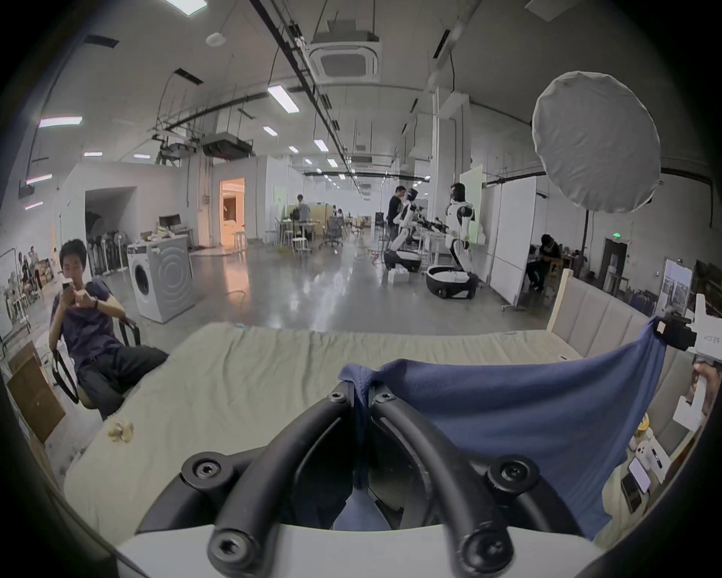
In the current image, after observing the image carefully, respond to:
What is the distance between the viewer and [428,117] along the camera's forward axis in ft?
15.846

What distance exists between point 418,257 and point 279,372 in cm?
357.2

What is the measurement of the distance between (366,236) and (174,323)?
5.458 meters

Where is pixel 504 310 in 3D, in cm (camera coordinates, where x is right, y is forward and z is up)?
(189.9, 243.0, -27.2)

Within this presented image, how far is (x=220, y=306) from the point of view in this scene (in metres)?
2.224

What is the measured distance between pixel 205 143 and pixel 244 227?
2.991m

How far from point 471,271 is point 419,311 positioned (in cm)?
106.5

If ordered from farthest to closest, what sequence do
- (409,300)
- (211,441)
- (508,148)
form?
1. (508,148)
2. (409,300)
3. (211,441)

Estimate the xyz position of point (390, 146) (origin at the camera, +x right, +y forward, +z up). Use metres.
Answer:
(0.995, 6.359, 5.023)

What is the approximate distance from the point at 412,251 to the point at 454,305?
170.7cm

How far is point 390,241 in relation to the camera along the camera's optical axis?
428.2cm

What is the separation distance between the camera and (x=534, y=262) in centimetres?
329.9

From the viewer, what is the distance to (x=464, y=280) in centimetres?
262.1

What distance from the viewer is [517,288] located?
2.325m

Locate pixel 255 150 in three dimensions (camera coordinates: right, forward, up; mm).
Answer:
(-3567, 5620, 4673)

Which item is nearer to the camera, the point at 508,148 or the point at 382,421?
the point at 382,421

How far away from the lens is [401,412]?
74 millimetres

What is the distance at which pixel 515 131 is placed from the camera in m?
4.448

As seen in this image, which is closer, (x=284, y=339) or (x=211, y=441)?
(x=211, y=441)

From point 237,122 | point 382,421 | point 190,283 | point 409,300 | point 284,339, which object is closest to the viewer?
point 382,421

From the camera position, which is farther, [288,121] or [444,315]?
[288,121]

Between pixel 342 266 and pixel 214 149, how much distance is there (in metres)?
5.284

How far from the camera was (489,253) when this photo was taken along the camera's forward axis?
10.618ft
